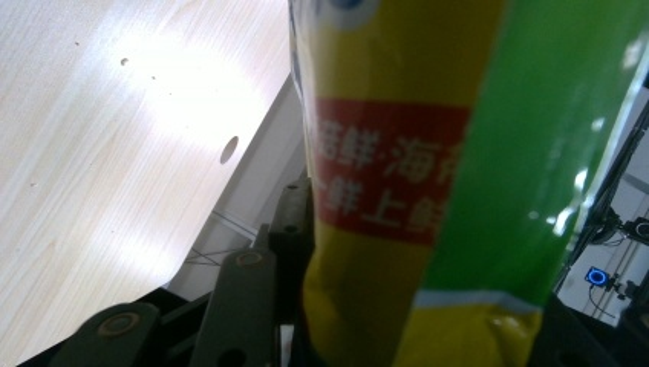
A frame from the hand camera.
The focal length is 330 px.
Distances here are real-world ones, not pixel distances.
**Question:** distance between point (83,38) and point (238,89)? Tell me briefly.
**Answer:** roughly 0.243 m

**Question:** Estimate the extra distance from the camera to point (239,66) compared with point (83,38). Tell me briefly.
**Answer:** About 0.206 m.

**Question:** How far off is point (233,274) from whoever took this picture? Tell me briefly.
**Answer:** 0.070 m from the camera.

**Question:** how far away is point (238,89) from the camera in this shot
Tell me briefly.
**Answer:** It's roughly 0.426 m from the lens.

**Question:** Which is the far one, point (435,315) or point (646,150)? Tell me briefly.
**Answer:** The more distant is point (646,150).

**Question:** What is the distance between the camera and point (264,274)? Tell me briefly.
**Answer:** That's 0.070 m.

